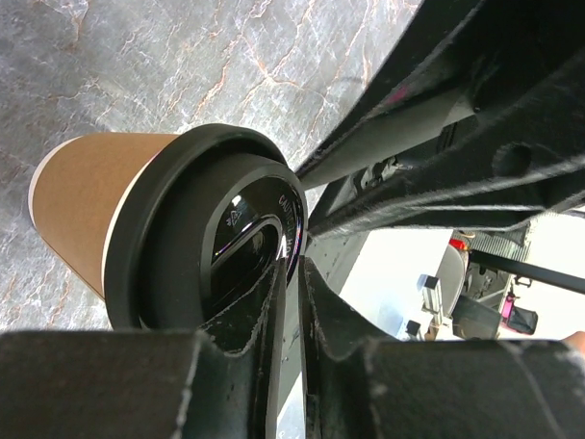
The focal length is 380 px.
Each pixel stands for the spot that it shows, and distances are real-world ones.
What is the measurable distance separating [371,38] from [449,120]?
0.892 ft

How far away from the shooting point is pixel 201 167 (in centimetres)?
11.4

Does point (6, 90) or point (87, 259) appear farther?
point (6, 90)

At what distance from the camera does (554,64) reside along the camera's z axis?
0.343 ft

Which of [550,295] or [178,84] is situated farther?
[550,295]

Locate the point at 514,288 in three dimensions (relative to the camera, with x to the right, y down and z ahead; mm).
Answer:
(2282, 708, 3849)

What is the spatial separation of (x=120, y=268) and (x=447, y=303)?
143.9 cm

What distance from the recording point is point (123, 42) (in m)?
0.182

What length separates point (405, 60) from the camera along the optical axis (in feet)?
0.370

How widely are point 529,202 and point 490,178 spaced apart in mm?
38

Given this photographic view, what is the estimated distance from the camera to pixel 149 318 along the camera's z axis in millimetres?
109

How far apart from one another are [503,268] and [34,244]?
4.267 metres

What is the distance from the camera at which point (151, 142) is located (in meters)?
0.123

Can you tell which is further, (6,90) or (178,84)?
(178,84)

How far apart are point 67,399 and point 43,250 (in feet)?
0.577

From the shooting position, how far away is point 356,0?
0.341 meters

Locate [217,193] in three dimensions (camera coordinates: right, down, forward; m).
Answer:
(-0.021, -0.007, 0.108)

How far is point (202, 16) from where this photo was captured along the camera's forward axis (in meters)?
0.214

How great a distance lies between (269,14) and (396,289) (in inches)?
21.05

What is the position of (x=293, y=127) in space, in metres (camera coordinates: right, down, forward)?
(0.001, -0.076, 0.311)

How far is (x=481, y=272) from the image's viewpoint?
4031 mm

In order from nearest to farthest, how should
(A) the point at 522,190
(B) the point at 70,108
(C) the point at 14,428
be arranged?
(C) the point at 14,428
(A) the point at 522,190
(B) the point at 70,108

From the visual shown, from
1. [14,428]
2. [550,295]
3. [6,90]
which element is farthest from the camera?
[550,295]
